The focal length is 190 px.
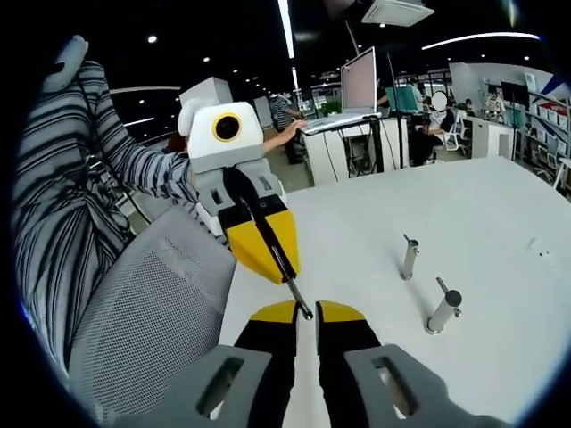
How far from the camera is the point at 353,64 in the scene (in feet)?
1.77

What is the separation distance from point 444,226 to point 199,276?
1.472 ft

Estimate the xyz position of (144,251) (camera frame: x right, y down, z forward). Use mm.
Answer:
(-231, 50, 216)

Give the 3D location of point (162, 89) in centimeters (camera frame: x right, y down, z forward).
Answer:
(-289.9, -278.8, 256.8)

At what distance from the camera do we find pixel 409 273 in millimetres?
212

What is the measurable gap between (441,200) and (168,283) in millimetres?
558

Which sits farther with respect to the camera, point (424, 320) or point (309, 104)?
point (309, 104)

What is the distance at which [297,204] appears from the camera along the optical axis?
0.48 metres

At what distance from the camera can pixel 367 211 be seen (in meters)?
0.38

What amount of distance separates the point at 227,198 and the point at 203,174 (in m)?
0.04

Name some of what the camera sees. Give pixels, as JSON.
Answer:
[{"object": "thin cotter pin", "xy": [296, 297]}]

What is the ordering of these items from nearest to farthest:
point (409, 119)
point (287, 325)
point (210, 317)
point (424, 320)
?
point (287, 325)
point (424, 320)
point (210, 317)
point (409, 119)

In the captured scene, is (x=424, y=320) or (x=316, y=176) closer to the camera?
(x=424, y=320)

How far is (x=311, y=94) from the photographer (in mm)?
3956

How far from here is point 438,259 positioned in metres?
0.23

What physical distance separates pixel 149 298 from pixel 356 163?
9.137 ft

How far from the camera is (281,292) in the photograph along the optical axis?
0.853 ft

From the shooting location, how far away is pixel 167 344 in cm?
16.6
